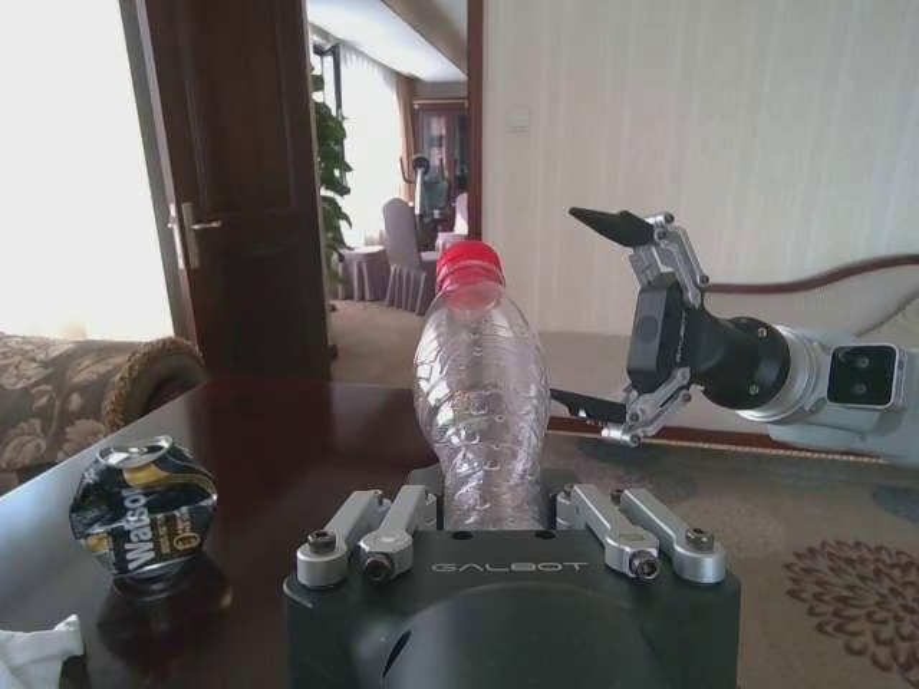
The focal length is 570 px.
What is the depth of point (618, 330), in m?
2.622
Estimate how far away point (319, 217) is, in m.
2.788
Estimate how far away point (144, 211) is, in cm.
206.8
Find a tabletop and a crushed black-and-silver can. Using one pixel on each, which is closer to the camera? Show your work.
Tabletop: pixel (286, 445), depth ≈ 66.7 cm
Crushed black-and-silver can: pixel (142, 507), depth ≈ 43.9 cm
Compare the depths: 43.9 < 66.7
Closer: crushed black-and-silver can
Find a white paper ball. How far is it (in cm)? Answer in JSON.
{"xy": [32, 653], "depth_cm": 33.8}
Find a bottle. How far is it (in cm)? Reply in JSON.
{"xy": [481, 396], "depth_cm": 19.1}
